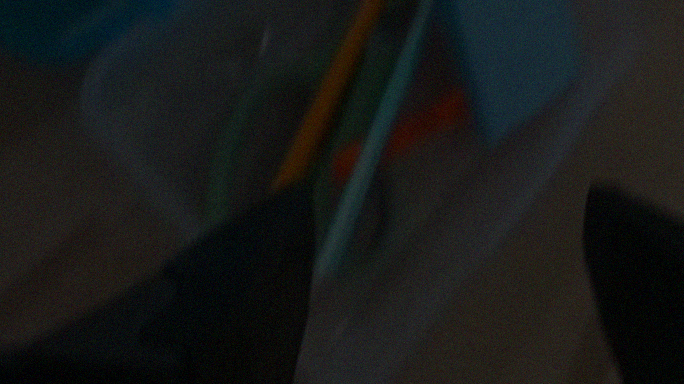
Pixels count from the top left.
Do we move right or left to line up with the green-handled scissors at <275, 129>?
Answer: left
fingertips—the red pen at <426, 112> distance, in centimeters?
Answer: 17.9 centimetres
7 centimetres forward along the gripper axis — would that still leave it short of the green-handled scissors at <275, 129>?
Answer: yes
